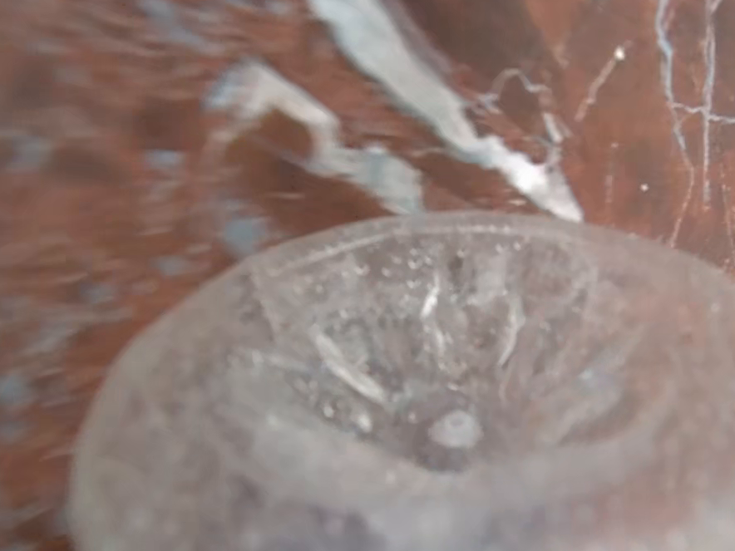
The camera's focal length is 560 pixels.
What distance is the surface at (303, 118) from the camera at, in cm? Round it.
10 cm
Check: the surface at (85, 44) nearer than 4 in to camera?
Yes
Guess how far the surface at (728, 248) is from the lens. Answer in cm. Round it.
13 cm
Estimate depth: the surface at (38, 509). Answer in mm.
95 mm
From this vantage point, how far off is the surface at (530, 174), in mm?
110 mm
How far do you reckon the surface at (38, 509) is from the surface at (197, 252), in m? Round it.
0.05 m
